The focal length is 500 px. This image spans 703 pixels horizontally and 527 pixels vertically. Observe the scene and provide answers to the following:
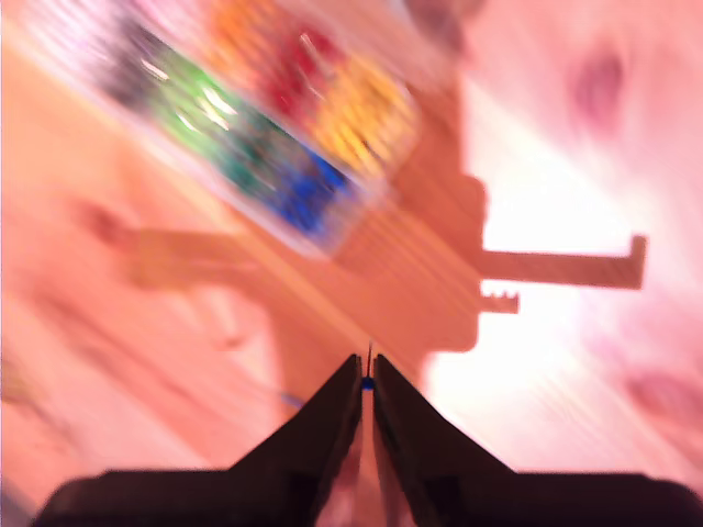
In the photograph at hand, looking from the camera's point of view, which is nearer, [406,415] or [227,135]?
[406,415]

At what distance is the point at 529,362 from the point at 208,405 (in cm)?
13.1

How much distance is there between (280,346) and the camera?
19.9cm

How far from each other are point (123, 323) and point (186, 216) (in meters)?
0.06

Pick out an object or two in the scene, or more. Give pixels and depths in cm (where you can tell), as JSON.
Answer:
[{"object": "blurred box", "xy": [275, 133], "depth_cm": 17.1}, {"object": "blue pin", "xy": [369, 384]}]

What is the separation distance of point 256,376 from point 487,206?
11.3 cm

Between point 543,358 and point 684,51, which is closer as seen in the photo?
point 684,51

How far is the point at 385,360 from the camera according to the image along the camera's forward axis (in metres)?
0.13

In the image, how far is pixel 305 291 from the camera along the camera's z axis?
0.630ft

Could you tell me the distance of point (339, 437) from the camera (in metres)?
0.09

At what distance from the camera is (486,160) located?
0.560ft

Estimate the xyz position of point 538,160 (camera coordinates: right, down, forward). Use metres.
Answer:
(0.061, -0.035, 0.168)

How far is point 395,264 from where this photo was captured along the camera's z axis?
0.18m

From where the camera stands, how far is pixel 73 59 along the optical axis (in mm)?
177

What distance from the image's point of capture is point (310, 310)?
0.634 ft

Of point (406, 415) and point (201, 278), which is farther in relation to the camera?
point (201, 278)

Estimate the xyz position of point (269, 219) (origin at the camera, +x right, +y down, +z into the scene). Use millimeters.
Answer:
(-32, -17, 177)

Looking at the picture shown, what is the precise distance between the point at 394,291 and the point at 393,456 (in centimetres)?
9.6
